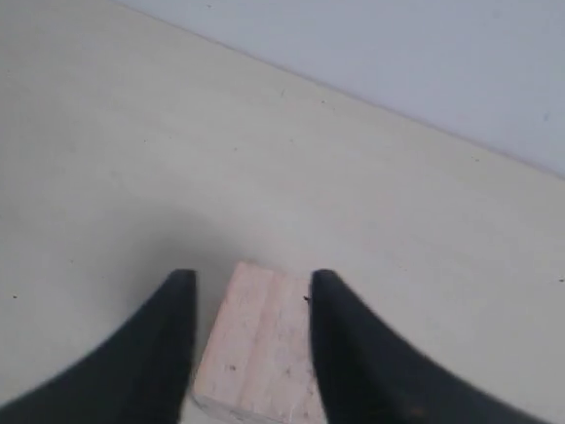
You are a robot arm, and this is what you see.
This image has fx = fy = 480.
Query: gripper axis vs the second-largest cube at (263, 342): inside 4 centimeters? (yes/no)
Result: no
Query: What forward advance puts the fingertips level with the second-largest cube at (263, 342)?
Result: 6.6 centimeters
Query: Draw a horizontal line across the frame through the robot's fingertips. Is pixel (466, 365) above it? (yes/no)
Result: no
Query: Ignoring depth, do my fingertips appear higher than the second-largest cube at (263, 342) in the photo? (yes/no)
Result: yes
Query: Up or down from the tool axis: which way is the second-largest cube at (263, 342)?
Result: down
